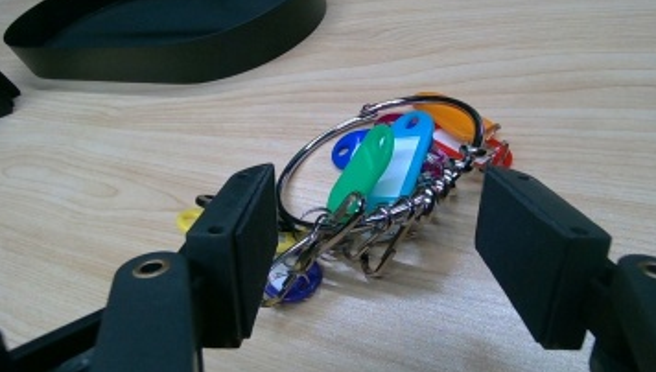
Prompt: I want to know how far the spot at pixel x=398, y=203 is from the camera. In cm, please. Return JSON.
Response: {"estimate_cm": 12.8}

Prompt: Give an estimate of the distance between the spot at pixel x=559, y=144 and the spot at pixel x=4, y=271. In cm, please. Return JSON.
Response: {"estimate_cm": 25.6}

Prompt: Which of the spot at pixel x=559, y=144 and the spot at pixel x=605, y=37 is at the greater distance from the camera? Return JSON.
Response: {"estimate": "spot at pixel x=605, y=37"}

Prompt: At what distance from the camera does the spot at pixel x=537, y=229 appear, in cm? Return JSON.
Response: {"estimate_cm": 7.7}

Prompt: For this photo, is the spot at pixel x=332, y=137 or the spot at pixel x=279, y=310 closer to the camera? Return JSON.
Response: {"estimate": "spot at pixel x=279, y=310"}

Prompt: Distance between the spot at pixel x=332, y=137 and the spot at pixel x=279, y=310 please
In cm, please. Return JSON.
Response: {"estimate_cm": 9.0}

